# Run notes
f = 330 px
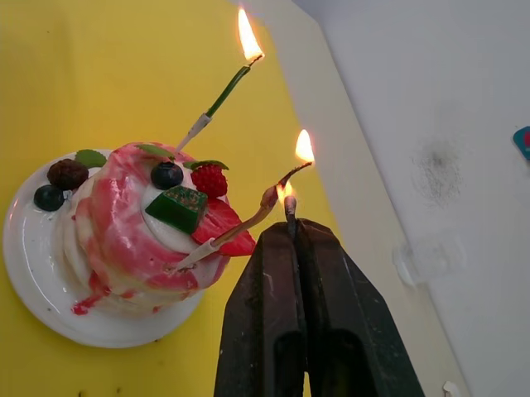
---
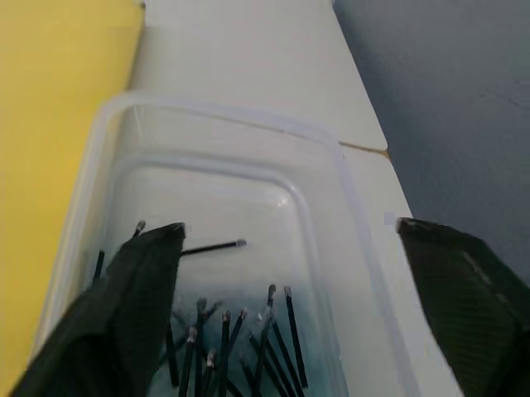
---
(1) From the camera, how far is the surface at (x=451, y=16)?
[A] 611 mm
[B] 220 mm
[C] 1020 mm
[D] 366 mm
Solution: D
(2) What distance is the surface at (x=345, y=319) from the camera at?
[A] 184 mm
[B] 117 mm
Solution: A
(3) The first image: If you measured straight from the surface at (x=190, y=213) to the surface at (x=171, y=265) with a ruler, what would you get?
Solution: 26 mm
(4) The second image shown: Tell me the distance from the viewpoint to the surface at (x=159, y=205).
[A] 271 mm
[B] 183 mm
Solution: B
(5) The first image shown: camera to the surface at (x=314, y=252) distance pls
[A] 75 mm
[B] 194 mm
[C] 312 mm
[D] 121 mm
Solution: A
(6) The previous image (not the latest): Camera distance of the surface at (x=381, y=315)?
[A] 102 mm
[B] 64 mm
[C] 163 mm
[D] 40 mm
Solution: B
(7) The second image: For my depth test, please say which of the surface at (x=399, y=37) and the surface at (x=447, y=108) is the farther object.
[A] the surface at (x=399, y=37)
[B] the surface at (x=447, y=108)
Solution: A
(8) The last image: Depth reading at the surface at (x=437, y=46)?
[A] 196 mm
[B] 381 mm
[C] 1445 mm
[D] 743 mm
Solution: B
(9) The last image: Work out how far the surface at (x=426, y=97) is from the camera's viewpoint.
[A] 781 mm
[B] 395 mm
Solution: B
